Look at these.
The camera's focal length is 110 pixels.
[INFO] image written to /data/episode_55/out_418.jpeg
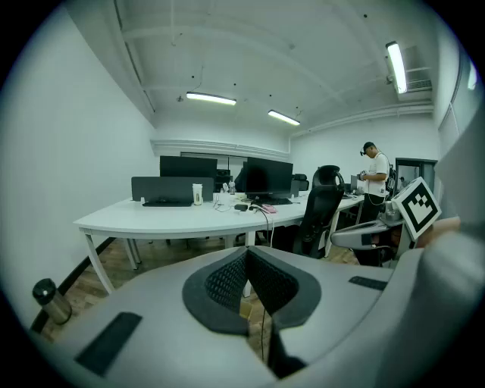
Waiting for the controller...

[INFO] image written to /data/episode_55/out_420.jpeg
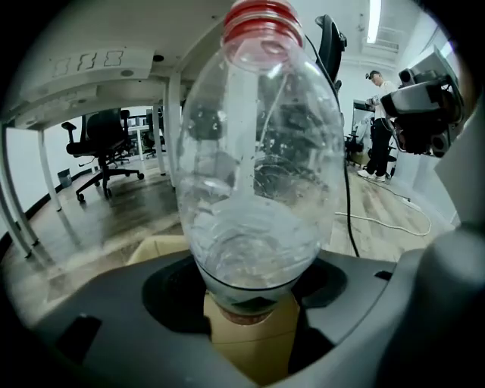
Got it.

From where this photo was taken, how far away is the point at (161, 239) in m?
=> 0.16
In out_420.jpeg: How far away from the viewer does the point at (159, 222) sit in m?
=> 0.41
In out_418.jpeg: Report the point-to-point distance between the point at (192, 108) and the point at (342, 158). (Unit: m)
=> 4.86
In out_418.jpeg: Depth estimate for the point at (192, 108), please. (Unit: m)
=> 3.02
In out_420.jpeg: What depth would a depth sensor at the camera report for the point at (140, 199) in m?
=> 0.58
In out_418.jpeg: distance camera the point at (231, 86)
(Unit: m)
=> 2.37
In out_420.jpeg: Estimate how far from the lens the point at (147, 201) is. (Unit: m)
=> 0.56
